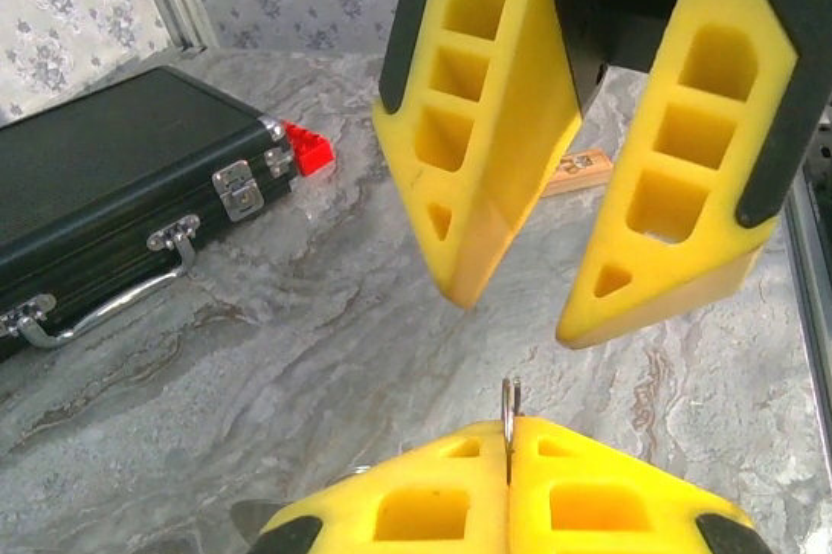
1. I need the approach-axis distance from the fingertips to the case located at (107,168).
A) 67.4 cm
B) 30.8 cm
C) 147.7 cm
B
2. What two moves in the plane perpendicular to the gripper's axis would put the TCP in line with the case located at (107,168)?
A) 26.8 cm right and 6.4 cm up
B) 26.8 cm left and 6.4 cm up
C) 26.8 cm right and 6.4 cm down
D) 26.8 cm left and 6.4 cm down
D
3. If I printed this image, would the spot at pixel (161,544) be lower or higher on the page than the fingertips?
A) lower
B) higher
A
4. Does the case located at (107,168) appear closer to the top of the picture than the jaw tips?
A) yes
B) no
A
